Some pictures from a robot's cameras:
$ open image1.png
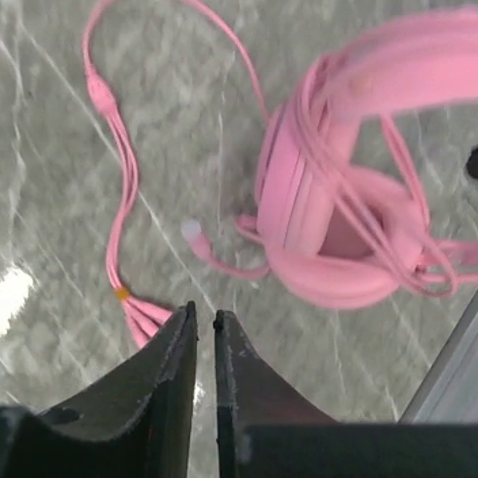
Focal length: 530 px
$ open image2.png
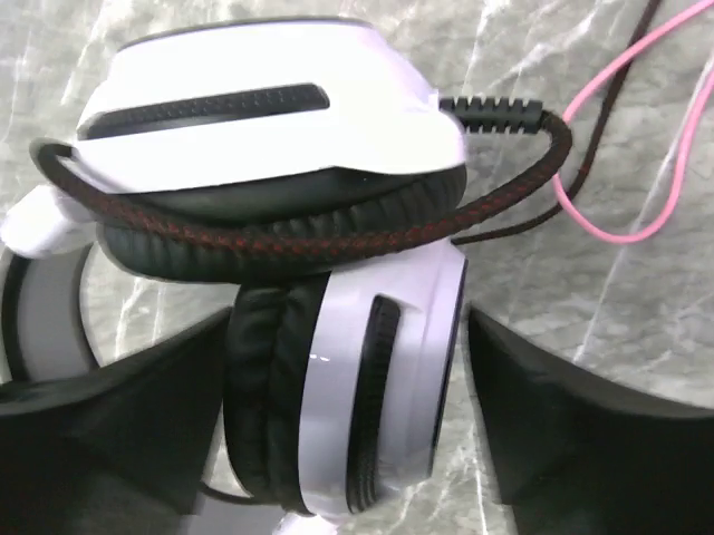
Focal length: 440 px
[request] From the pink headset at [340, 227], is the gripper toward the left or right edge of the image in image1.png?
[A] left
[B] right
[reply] A
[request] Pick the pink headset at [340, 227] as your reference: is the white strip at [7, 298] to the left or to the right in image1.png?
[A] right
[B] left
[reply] B
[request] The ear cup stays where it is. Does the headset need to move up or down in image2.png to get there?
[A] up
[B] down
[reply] B
